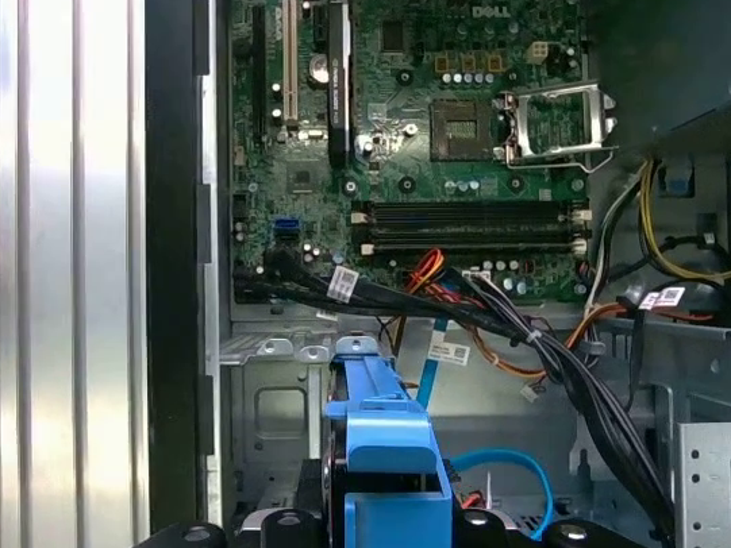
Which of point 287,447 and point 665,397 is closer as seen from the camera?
point 665,397

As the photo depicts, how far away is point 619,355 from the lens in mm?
335

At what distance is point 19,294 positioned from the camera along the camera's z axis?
0.368 m

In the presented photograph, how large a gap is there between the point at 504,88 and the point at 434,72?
50 millimetres

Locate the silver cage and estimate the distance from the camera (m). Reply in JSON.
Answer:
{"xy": [273, 406], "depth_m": 0.372}

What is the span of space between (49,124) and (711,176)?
475 millimetres

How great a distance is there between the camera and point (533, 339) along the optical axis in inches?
11.96

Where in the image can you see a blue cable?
[500,455]

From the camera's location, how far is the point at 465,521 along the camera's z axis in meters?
0.115

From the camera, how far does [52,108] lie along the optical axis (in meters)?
0.371

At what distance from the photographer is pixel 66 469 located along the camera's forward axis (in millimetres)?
368

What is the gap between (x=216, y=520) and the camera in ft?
0.688

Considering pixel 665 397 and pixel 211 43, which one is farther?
pixel 665 397

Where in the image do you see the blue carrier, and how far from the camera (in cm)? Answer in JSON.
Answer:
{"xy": [383, 440], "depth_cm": 11.0}

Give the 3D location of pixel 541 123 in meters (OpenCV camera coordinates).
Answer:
(0.121, -0.104, 0.376)

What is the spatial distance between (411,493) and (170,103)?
0.169 meters

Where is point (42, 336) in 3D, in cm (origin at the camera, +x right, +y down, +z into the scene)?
(-23.0, 4.5, 36.8)

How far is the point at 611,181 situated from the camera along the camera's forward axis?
387mm

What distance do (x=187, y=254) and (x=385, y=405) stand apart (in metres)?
0.112

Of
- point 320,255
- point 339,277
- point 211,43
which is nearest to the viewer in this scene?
point 211,43
